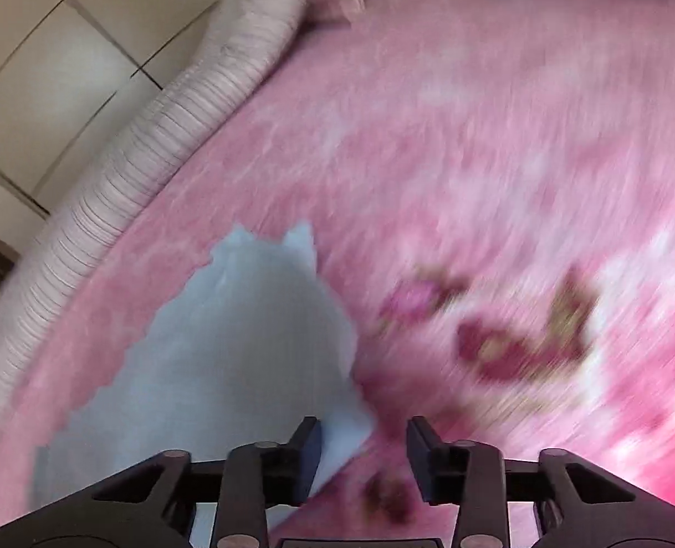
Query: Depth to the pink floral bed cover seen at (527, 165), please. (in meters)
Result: Around 0.219 m
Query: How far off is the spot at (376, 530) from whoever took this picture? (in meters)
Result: Around 0.144 m
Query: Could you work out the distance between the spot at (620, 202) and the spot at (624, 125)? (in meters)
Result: Around 0.067 m
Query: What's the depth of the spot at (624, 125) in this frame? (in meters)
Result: Around 0.191 m
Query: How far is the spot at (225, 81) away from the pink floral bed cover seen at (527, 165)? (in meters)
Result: Around 0.568 m
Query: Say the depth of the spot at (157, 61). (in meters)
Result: Around 1.618 m
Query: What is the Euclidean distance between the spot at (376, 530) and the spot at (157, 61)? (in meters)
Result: Around 2.041 m
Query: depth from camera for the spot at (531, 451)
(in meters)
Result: Around 0.129 m
